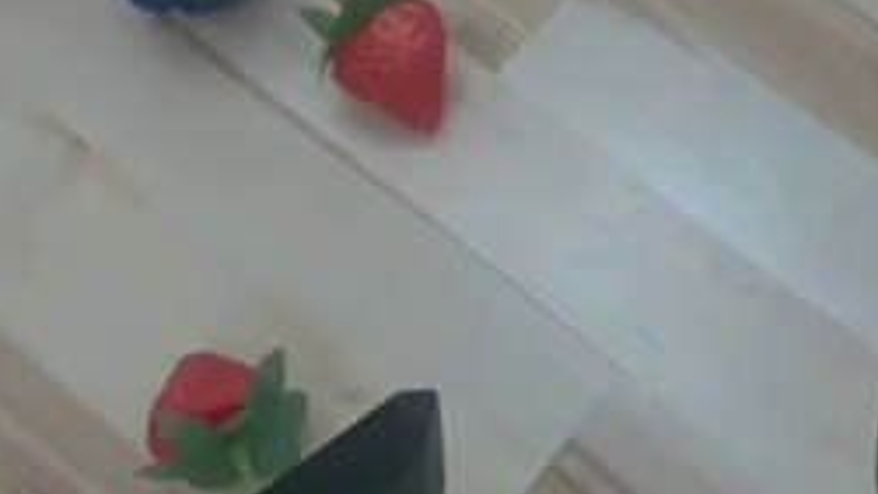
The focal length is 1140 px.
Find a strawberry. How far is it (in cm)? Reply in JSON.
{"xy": [379, 29], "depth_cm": 29.9}
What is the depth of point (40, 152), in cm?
32.3
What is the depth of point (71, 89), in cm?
32.9
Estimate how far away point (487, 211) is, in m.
0.31
